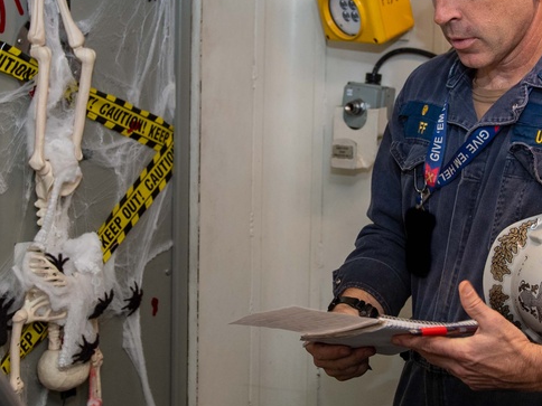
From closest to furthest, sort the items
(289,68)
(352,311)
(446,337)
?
(446,337) < (352,311) < (289,68)

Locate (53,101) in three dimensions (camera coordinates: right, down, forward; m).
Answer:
(-0.49, -0.23, 2.31)

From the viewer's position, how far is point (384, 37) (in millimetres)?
2599

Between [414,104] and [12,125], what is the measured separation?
892mm

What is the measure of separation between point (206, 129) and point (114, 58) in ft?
1.17

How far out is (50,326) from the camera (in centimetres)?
237

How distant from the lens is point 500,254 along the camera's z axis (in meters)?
1.80

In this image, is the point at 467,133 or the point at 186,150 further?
the point at 186,150

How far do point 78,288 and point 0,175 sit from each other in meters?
0.33

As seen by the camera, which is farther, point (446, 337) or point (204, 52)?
point (204, 52)

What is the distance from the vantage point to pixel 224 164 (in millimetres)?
2773

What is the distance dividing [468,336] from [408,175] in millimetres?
479

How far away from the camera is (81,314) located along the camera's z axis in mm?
2404

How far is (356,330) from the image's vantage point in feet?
5.16

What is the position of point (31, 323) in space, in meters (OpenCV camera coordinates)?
(-0.55, 0.28, 2.36)

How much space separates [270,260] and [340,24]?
718mm

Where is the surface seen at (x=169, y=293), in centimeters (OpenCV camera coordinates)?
(-27, 24, 272)

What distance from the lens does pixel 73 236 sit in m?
2.43

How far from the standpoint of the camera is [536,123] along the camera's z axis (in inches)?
73.1

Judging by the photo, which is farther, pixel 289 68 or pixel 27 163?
pixel 289 68

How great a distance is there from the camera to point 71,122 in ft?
7.72

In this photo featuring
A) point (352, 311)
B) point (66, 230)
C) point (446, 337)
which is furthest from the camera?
point (66, 230)

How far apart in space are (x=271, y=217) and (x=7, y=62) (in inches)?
38.3
